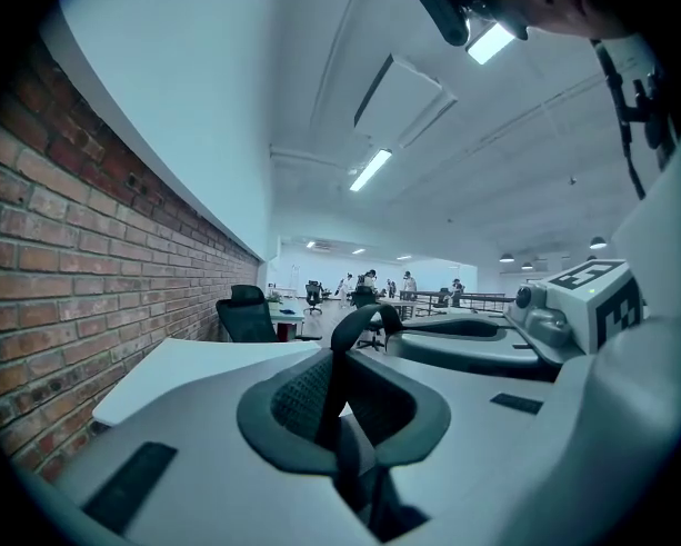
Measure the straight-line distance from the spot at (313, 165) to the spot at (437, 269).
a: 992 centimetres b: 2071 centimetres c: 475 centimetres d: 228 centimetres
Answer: c
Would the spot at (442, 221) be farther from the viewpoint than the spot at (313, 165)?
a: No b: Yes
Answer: b
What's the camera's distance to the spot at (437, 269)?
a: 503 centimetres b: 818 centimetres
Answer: a
